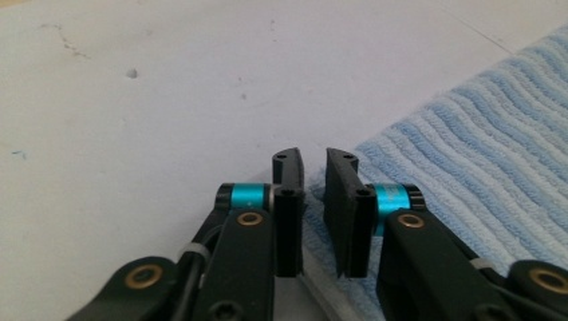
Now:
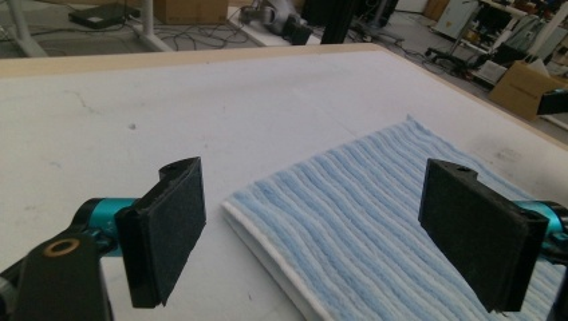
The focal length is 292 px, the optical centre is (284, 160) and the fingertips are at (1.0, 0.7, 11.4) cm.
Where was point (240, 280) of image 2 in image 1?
out of view
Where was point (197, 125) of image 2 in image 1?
[230, 60]
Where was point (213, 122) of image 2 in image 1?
[256, 52]
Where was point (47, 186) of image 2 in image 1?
[5, 193]
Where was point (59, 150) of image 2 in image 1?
[27, 127]
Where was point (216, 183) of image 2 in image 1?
[260, 167]
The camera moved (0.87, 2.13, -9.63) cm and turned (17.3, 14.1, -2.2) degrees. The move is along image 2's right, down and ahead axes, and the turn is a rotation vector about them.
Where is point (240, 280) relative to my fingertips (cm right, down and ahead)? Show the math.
Same point in image 1: out of view, so can't triangulate
Estimated depth ≈ 15.7 cm
Right of the camera = (x - centre x) * depth / focal length = (240 - 284) * 15.7 / 292 = -2.4 cm
Down from the camera = (y - centre y) * depth / focal length = (280 - 160) * 15.7 / 292 = 6.5 cm
From the fingertips = (right, down, depth) - fingertips = (-2.4, 6.5, 15.7) - (1.0, 0.7, 11.4) = (-3.4, 5.8, 4.3) cm
Would closing now pinch that exact spot? no
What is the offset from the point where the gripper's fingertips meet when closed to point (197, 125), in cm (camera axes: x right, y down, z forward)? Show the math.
Same point in image 1: (230, 60)
Lens distortion: small
With the camera's turn undone = (230, 60) rotated by (-17.3, -14.1, 2.2) degrees = (158, 145)
Disparity in x = 158 - 197 = -39 px
Pixels from centre = 158 - 284 = -126 px
Depth = (focal length * move right - pixels from centre * move ahead) / disparity = (292 * 0.87 - (-126) * (-9.63)) / (-39) = (254.04 - 1213.38) / (-39) = -959.34 / (-39) = 24.6 cm
Right of the camera = (x - centre x) * depth / focal length = (197 - 284) * 24.6 / 292 = -7.3 cm
Down from the camera = (y - centre y) * depth / focal length = (125 - 160) * 24.6 / 292 = -2.9 cm
From the fingertips = (right, down, depth) - fingertips = (-7.3, -2.9, 24.6) - (1.0, 0.7, 11.4) = (-8.3, -3.6, 13.2) cm
Would closing now pinch that exact spot? no
